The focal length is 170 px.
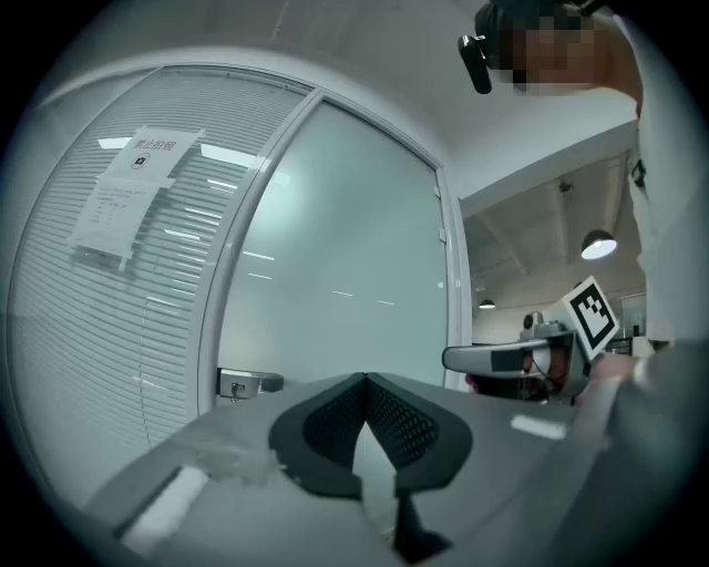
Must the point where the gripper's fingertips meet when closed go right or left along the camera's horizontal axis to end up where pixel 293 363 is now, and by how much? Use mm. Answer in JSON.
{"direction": "left", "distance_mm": 188}

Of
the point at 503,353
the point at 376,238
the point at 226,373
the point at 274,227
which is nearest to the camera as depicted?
the point at 503,353

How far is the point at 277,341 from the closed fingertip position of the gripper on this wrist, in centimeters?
39.1

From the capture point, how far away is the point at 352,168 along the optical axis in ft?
2.10

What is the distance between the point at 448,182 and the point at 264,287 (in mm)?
1256

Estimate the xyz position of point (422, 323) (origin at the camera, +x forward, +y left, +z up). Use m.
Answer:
(0.689, -0.281, -0.169)

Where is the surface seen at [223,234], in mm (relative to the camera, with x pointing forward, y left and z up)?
(340, 333, 126)

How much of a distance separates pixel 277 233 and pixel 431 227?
0.76m

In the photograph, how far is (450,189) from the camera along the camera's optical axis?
95.4 cm

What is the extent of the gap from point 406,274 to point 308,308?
1.382ft

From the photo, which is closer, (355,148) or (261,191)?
(261,191)

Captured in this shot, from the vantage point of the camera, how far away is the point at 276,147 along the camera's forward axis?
444 millimetres

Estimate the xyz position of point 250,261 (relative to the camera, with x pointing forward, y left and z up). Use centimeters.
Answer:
(40.9, 29.1, 6.3)

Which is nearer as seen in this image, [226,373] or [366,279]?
[226,373]

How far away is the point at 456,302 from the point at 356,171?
0.80 meters

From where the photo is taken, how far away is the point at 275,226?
45.4 centimetres

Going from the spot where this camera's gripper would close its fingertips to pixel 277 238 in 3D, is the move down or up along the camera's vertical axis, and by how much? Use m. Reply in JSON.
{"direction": "up", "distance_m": 0.190}

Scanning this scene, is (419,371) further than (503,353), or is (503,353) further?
(419,371)

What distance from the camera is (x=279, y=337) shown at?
0.42 metres

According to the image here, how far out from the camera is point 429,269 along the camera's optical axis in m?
0.77

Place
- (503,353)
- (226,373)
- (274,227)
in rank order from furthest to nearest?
(274,227) > (226,373) > (503,353)

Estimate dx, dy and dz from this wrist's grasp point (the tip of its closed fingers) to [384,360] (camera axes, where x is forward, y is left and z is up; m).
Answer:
(0.459, -0.090, -0.220)

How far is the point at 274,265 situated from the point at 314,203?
0.839 ft

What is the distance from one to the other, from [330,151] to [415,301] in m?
0.74

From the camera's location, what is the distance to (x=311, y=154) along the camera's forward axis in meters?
0.55

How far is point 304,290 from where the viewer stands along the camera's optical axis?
0.47m

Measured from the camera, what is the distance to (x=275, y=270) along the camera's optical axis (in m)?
0.44
